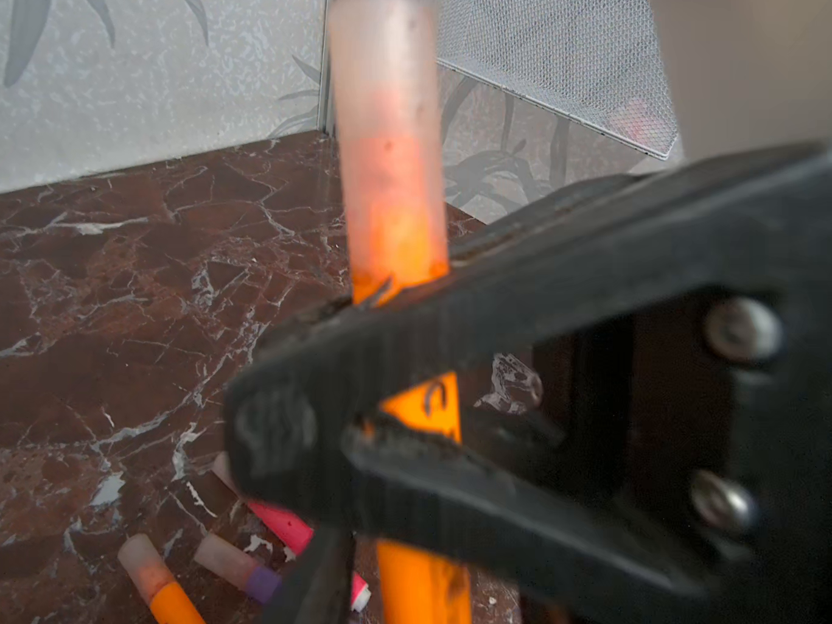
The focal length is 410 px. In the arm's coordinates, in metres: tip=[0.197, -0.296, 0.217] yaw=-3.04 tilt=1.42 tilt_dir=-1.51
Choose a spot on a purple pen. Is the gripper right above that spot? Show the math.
Purple pen: pixel (232, 559)
Going straight down, the gripper lands: below the picture
Gap right in the picture ≈ -0.039 m
Gap up in the picture ≈ -0.012 m (measured in the arm's xy plane; from this camera angle, the point appears above the landing spot)
Picture right, in the arm's axes = (cos(yaw), sin(yaw)) = (cos(-3.04), sin(-3.04)) = (-0.995, -0.101)
Picture up, in the arm's axes = (-sin(yaw), cos(yaw)) = (0.101, -0.995)
Move = gap right × picture right + gap up × picture up = -0.039 × (-0.995, -0.101) + (-0.012) × (0.101, -0.995) = (0.038, 0.016) m
Target = tip + move = (0.197, -0.296) + (0.038, 0.016) = (0.235, -0.280) m
Distance to move = √(0.038² + 0.016²) = 0.041 m
Lined up (within 0.02 m)? 0.041 ≥ 0.02, so no
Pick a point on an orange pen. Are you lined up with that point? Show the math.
Orange pen: pixel (179, 620)
Going straight down, the gripper lands: below the picture
Gap right in the picture ≈ -0.043 m
Gap up in the picture ≈ -0.024 m (measured in the arm's xy plane; from this camera angle, the point appears above the landing spot)
Picture right, in the arm's axes = (cos(yaw), sin(yaw)) = (cos(-3.04), sin(-3.04)) = (-0.995, -0.101)
Picture up, in the arm's axes = (-sin(yaw), cos(yaw)) = (0.101, -0.995)
Move = gap right × picture right + gap up × picture up = -0.043 × (-0.995, -0.101) + (-0.024) × (0.101, -0.995) = (0.040, 0.028) m
Target = tip + move = (0.197, -0.296) + (0.040, 0.028) = (0.237, -0.268) m
Distance to move = √(0.040² + 0.028²) = 0.049 m
Lined up (within 0.02 m)? 0.049 ≥ 0.02, so no
